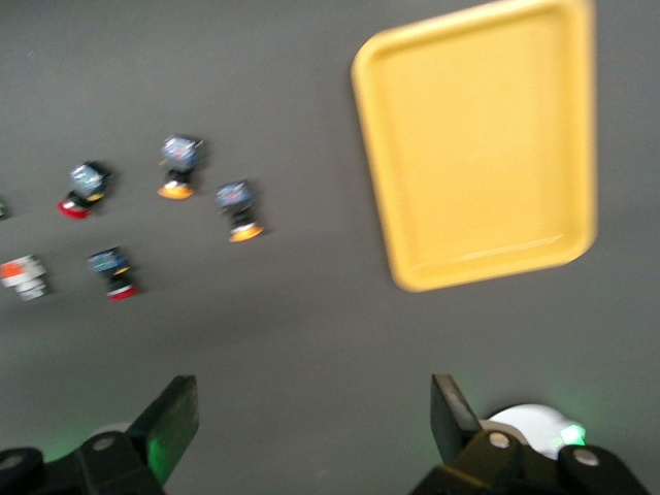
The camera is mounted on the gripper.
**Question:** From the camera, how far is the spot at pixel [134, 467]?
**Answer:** about 9.5 cm

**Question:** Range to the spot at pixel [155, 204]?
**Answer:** about 57.6 cm

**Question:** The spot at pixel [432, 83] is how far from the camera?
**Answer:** about 49.4 cm

